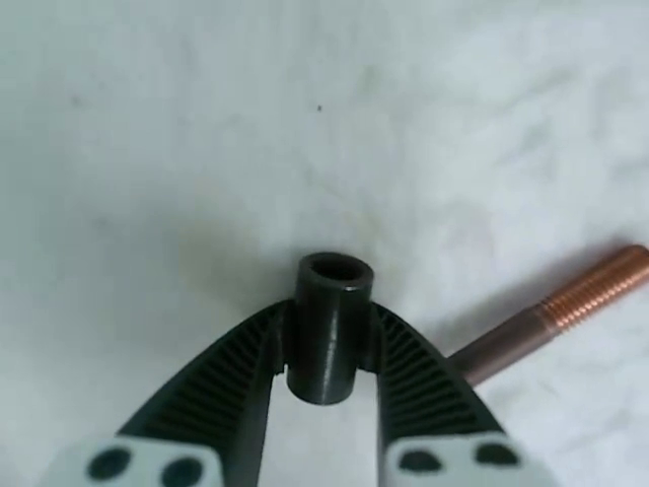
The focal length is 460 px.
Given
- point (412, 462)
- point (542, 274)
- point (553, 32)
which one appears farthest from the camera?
point (542, 274)

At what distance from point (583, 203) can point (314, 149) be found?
0.233 feet

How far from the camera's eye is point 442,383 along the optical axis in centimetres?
9.3

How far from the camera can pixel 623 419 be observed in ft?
0.483

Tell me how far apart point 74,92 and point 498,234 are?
0.376ft

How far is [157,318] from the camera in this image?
14.1cm

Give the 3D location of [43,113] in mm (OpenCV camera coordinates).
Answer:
(-74, -33, 116)

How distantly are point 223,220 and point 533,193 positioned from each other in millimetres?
83

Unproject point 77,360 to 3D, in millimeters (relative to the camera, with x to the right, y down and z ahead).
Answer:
(-84, 38, 149)

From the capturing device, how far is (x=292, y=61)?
0.355ft

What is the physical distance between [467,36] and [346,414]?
0.118 m

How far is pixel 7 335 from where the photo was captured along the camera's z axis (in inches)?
5.72

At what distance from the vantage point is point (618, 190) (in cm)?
11.8

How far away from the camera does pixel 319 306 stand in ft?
0.378

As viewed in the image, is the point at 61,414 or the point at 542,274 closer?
the point at 542,274

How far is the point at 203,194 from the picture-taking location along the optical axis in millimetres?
123

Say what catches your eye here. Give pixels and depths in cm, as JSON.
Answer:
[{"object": "black sleeve", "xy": [330, 329], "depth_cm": 11.7}, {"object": "copper-coloured bolt", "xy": [553, 316], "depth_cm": 12.3}]

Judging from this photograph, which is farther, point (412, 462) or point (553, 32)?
point (553, 32)
